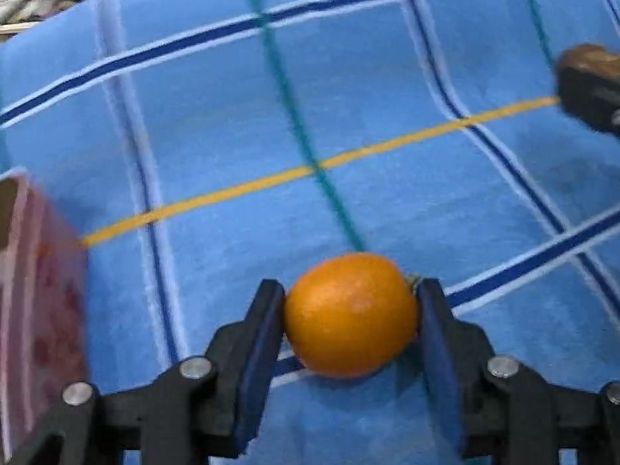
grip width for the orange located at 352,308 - 36 mm
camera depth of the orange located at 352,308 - 102 mm
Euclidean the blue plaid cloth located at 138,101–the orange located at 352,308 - 140 mm
